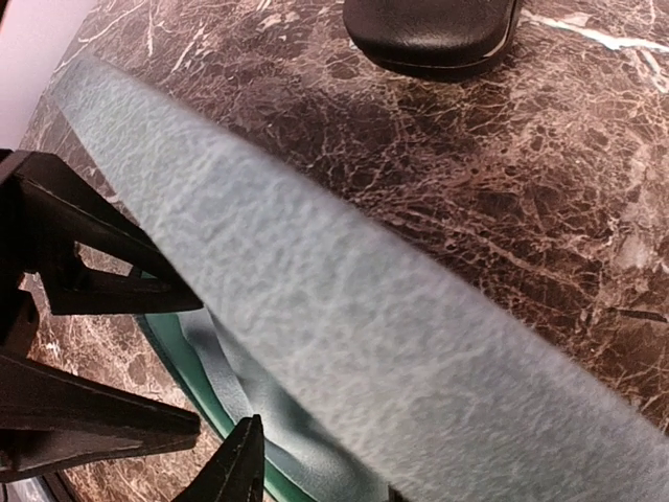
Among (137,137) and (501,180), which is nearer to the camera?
(137,137)

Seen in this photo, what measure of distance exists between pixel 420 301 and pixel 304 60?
0.16m

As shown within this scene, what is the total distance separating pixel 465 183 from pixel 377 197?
0.100 ft

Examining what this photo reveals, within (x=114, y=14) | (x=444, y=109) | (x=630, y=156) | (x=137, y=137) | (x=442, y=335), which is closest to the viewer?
(x=442, y=335)

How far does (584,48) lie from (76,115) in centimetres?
16.4

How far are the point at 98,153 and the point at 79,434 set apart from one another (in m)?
0.07

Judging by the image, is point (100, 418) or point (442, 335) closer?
point (442, 335)

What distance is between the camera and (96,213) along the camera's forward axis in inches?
3.87

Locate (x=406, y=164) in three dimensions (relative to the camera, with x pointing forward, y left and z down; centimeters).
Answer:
(12.0, -2.8, -3.0)

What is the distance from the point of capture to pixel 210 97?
177 millimetres

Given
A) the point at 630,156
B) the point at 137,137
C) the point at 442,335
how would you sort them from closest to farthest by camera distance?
the point at 442,335, the point at 137,137, the point at 630,156

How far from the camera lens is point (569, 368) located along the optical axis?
2.1 cm

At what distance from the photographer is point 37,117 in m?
0.38

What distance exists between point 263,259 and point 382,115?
111 millimetres

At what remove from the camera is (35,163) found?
3.57 inches

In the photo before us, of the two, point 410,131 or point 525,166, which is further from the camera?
point 410,131

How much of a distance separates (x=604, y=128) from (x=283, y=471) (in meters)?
0.16

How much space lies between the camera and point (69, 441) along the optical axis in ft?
0.24

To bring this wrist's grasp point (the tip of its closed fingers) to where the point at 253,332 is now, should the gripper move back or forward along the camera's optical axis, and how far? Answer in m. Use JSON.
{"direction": "back", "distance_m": 0.061}

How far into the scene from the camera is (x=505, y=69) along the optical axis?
109 millimetres

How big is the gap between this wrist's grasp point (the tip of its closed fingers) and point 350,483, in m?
0.02

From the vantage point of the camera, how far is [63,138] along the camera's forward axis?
0.29 m

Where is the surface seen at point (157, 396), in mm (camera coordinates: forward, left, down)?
(149, 80, 69)

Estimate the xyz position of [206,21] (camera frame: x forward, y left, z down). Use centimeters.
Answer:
(20.6, 8.3, -16.1)

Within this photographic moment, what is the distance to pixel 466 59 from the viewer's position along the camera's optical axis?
0.10 metres

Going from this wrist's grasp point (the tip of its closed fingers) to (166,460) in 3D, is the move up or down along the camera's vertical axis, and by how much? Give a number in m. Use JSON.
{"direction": "down", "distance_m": 0.047}

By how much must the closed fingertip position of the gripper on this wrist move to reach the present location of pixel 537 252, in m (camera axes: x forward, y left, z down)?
(0.001, -0.063, -0.052)
